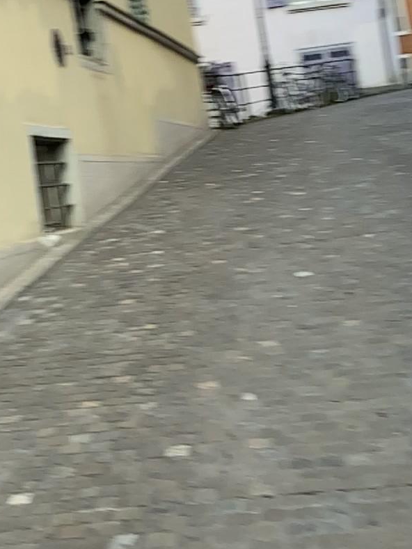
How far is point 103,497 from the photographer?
3748 mm

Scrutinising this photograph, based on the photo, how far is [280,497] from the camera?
11.9ft

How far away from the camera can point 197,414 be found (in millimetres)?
4470

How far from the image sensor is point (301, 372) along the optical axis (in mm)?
4839
